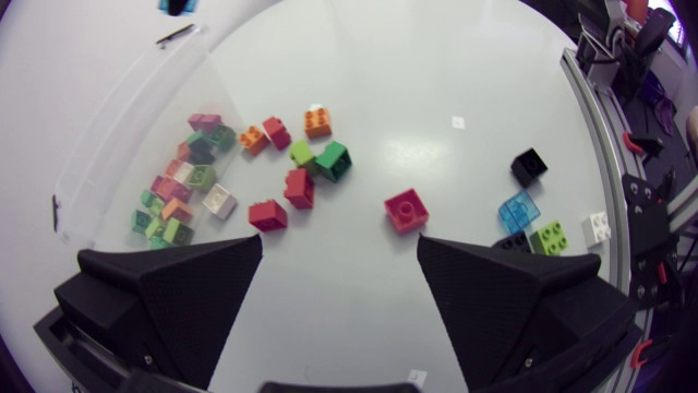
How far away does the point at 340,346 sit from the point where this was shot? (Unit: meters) Close to 0.187 m.
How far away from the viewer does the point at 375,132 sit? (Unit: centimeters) Roughly 29.6 cm from the viewpoint.
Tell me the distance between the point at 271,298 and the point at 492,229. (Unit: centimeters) ~23.2 cm
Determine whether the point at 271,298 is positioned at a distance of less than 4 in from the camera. No
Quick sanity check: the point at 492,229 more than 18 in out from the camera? No
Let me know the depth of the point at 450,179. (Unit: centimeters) 24.3 cm from the camera.
